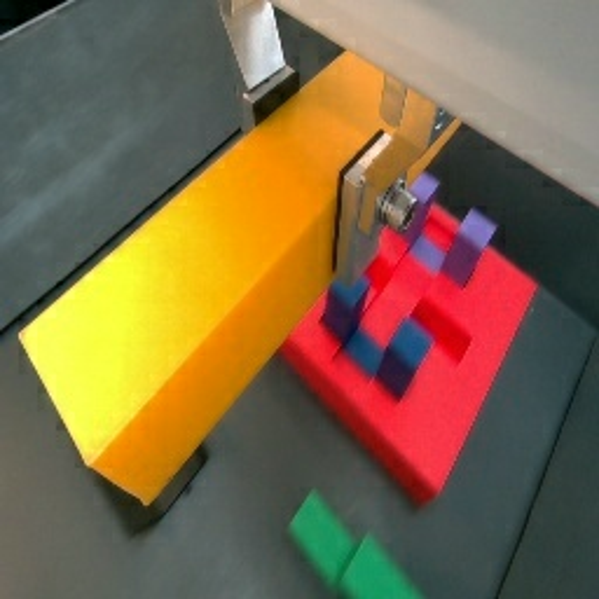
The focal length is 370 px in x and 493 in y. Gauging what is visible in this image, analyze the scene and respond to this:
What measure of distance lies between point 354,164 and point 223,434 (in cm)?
32.5

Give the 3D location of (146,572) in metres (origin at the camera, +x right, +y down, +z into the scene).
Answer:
(-0.139, 0.194, 0.343)

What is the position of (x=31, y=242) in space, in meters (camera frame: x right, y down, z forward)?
(-0.324, -0.053, 0.448)

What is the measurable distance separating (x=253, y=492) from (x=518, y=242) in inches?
16.06

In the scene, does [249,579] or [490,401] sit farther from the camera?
[490,401]

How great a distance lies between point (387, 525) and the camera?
36.3cm

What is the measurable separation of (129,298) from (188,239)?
0.02 meters

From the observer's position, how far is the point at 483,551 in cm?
35.6

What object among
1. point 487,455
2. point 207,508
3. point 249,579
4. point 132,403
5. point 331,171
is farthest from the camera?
point 487,455

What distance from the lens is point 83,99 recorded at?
1.548ft

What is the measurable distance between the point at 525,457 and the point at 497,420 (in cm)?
3.8

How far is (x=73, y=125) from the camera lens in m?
0.47

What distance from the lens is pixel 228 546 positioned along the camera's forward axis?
354 mm

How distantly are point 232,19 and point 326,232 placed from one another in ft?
0.21

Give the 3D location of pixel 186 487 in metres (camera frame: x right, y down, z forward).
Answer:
(-0.110, 0.146, 0.374)

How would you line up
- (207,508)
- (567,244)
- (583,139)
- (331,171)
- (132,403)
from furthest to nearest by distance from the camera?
(567,244), (207,508), (331,171), (132,403), (583,139)

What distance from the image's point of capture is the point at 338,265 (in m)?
0.14

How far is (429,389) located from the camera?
0.36 metres

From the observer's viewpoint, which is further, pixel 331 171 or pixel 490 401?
pixel 490 401

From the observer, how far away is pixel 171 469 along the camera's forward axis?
124mm

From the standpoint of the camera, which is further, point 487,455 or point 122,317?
point 487,455

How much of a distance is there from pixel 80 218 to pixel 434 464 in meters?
0.47

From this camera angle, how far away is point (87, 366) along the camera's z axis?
3.94 inches
